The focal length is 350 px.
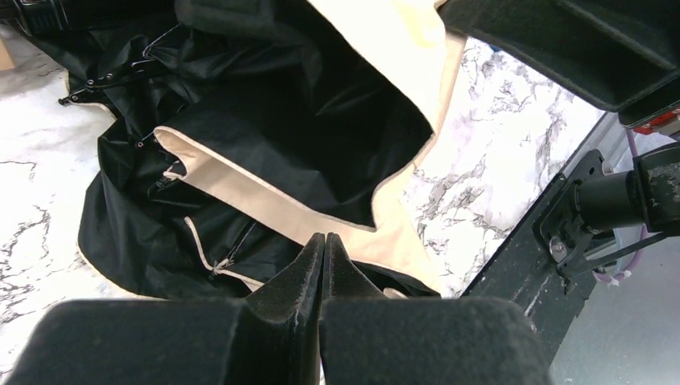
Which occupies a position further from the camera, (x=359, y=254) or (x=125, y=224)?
(x=359, y=254)

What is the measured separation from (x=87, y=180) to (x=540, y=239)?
40.8cm

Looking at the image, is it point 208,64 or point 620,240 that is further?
point 620,240

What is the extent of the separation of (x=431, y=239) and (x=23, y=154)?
0.283 metres

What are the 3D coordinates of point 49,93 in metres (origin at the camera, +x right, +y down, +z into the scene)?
(-0.165, -0.058, 0.193)

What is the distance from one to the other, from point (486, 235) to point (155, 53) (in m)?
0.311

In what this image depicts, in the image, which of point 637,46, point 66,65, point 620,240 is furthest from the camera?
point 620,240

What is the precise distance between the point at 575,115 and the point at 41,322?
22.82 inches

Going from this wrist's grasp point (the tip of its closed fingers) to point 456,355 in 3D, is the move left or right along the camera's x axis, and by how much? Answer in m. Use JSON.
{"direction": "right", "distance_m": 0.017}

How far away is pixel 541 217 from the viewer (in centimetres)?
38.8

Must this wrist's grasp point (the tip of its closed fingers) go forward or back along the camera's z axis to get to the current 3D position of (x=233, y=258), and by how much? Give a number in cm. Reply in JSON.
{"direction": "forward", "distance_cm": 5.4}

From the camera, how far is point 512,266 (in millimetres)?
354

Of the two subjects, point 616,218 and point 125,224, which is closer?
point 125,224

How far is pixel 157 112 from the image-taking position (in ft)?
0.609

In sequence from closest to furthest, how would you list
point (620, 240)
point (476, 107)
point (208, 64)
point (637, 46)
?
point (637, 46) → point (208, 64) → point (476, 107) → point (620, 240)

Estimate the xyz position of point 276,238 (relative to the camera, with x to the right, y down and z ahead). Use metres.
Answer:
(-0.042, 0.026, 0.217)

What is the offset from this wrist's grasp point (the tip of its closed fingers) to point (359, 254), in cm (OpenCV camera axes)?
(1.8, 1.9, 7.6)

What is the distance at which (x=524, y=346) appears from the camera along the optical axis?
32 millimetres

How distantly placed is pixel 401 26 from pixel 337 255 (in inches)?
2.92

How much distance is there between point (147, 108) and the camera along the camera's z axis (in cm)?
18.3

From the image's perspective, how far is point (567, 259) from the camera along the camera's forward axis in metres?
0.388

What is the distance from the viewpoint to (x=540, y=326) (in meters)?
0.352

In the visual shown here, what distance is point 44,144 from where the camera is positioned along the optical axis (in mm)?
187

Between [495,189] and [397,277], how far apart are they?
194 millimetres

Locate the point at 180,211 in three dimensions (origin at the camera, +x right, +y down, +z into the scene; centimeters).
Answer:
(-9.6, 0.9, 20.4)

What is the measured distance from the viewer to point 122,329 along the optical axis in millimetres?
32

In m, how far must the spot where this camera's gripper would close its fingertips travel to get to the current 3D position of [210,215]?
0.091
